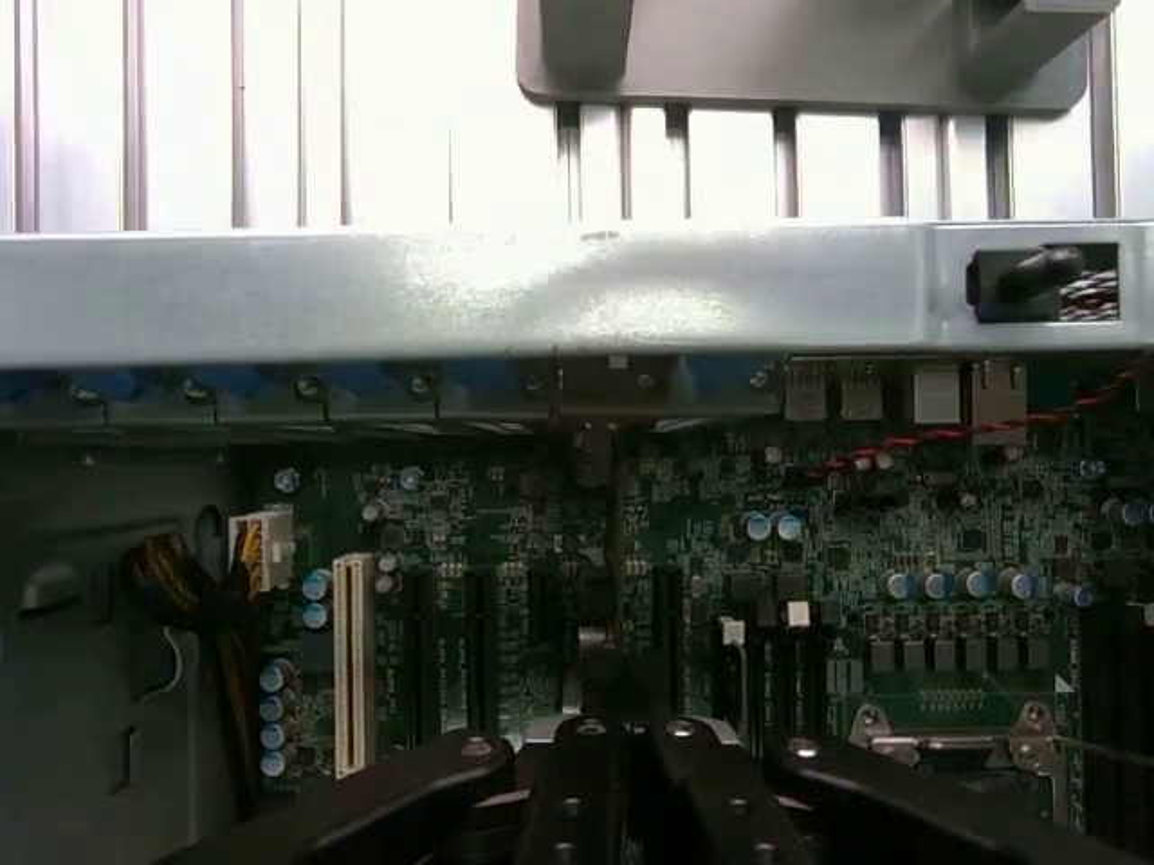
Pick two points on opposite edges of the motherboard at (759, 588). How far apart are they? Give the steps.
Actual size: about 28.1 cm
Edge pixels: (293, 576), (1137, 599)
Size in pixels = sqrt((1137 - 293)^2 + (599 - 576)^2) = 844 px
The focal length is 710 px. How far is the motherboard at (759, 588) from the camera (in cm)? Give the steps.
Depth = focal length * actual size / size in pixels = 710 * 28.1 / 844 = 23.6 cm
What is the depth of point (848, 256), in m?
0.088
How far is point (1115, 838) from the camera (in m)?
0.231
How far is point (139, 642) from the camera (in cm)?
18.3
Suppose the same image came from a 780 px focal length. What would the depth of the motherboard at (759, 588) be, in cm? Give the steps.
Depth = focal length * actual size / size in pixels = 780 * 28.1 / 844 = 26.0 cm
